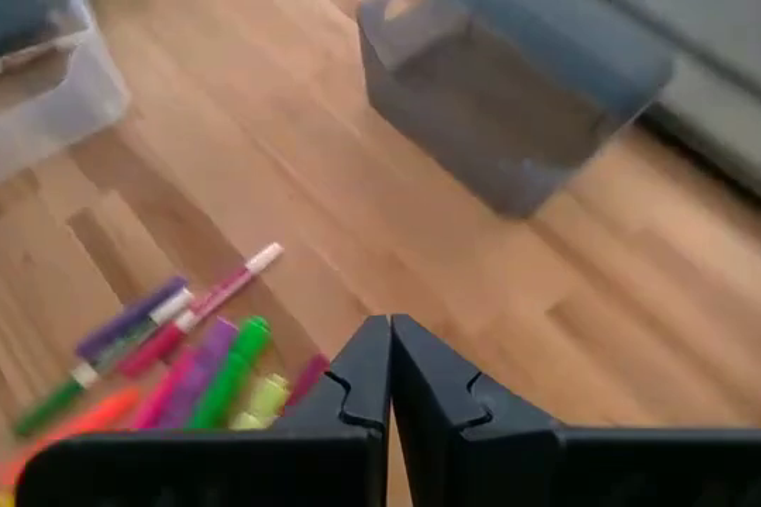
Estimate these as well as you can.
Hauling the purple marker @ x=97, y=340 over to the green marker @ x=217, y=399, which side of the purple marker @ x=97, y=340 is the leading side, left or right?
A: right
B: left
A
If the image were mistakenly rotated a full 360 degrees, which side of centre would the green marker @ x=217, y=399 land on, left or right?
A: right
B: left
B
